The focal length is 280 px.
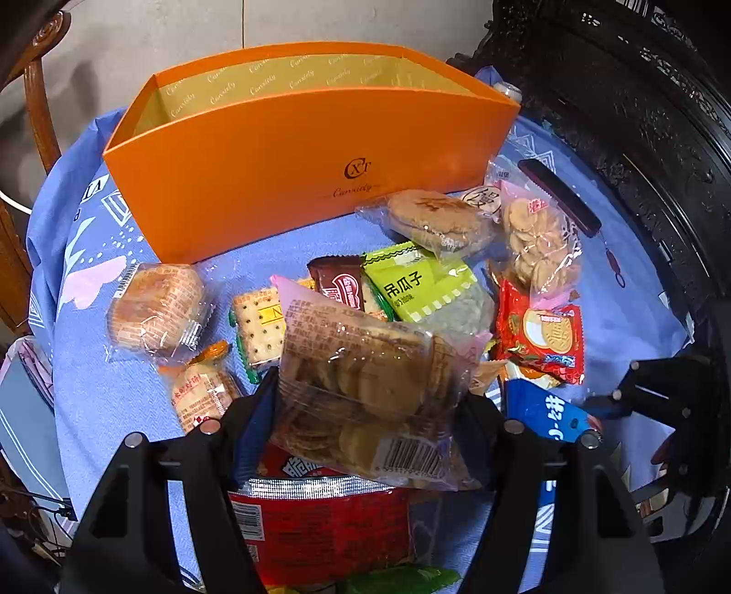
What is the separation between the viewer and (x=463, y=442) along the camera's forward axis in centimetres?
8.3

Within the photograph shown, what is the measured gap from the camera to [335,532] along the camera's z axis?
0.095m

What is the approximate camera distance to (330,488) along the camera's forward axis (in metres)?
0.102

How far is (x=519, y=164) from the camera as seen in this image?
34.3 cm

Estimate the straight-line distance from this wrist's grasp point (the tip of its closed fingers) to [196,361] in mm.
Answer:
97

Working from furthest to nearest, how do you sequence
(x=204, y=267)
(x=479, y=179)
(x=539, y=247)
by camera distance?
(x=479, y=179)
(x=204, y=267)
(x=539, y=247)

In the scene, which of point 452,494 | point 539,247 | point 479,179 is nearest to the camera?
point 452,494

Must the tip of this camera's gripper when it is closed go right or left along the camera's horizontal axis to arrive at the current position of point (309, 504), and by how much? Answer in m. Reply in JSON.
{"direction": "left", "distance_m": 0.022}

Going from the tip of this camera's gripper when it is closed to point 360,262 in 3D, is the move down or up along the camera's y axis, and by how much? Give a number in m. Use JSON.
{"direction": "up", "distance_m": 0.057}

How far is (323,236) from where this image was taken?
222 mm

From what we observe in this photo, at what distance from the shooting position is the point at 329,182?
0.193 m

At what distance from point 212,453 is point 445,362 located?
0.082 metres

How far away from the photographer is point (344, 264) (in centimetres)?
16.0

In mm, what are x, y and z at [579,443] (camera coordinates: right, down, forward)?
(65, 43, 57)

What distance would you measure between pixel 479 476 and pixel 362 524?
7.1cm

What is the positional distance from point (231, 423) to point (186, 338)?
0.086 m

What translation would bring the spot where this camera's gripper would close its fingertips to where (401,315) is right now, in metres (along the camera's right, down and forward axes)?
(0.025, -0.026, 0.041)

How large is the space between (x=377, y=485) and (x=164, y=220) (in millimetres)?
196

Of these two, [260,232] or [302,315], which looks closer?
[302,315]

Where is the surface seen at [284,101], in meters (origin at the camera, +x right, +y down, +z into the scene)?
(-0.042, -0.109, 0.121)

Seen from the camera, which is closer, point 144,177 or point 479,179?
point 144,177

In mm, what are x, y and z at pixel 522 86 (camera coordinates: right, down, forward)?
(355, -475, 406)

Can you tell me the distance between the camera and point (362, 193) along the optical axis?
219mm

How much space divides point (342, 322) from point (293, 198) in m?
0.127

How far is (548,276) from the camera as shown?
16.6cm

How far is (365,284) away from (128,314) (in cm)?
15.6
